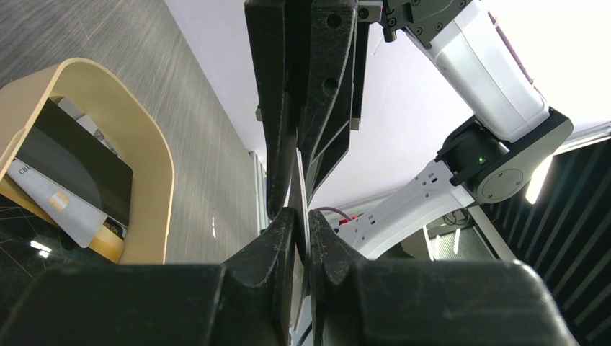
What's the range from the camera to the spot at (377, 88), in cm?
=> 64.8cm
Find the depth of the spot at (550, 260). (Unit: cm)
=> 332.3cm
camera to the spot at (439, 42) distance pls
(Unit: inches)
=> 10.5in
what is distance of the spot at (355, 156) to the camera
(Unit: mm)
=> 766mm
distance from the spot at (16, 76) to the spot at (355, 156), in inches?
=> 25.8in
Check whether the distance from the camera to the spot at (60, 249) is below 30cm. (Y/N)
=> Y
